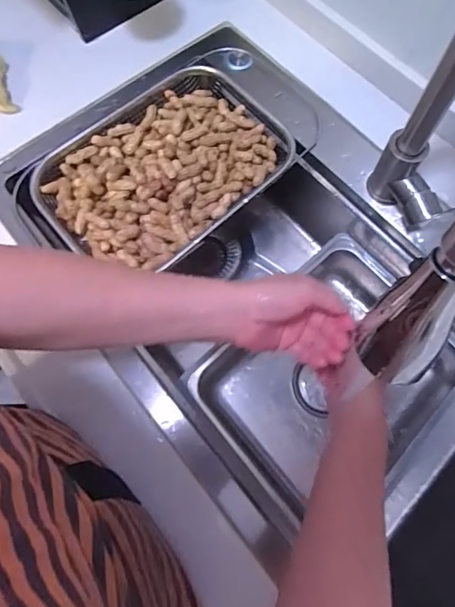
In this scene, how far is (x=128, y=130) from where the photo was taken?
56.1 centimetres

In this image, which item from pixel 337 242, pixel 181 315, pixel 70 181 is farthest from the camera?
pixel 337 242

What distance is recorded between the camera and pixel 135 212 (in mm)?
528

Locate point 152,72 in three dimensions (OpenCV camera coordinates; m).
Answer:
(-0.106, -0.321, 0.560)

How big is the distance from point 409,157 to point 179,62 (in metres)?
0.350

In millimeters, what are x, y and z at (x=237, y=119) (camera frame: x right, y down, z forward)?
(11, -253, 555)

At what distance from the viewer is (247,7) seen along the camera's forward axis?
56.6 centimetres

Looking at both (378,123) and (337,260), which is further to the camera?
(337,260)

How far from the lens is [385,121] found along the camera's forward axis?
1.784 ft

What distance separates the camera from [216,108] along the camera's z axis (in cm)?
56.5

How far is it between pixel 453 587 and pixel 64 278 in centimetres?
44.3

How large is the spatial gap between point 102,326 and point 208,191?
25.4 cm

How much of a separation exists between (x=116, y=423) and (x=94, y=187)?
26.5 centimetres

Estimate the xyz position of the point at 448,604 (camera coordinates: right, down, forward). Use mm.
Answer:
(199, 257, 436)

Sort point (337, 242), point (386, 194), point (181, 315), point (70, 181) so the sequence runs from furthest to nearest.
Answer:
1. point (337, 242)
2. point (70, 181)
3. point (386, 194)
4. point (181, 315)

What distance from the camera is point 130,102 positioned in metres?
0.549

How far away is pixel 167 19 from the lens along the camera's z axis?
56.7 cm

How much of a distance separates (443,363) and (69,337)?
46.5 centimetres

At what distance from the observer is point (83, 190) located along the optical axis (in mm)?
535

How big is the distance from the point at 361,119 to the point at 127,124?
32.4cm

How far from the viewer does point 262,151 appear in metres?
0.545

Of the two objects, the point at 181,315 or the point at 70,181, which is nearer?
the point at 181,315

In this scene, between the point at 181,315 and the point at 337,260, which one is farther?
the point at 337,260
